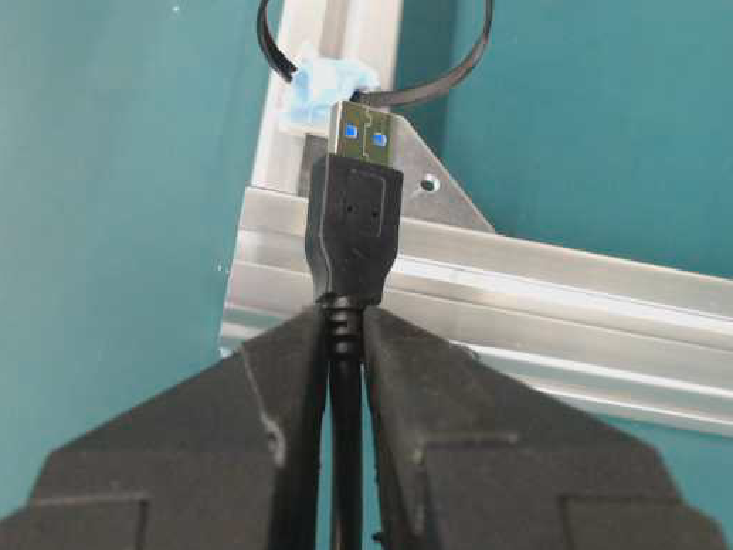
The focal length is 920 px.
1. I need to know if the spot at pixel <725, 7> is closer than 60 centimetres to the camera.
Yes.
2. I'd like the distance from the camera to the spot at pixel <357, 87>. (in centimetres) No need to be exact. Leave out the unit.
22
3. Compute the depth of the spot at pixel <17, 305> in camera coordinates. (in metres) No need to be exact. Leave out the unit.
0.21
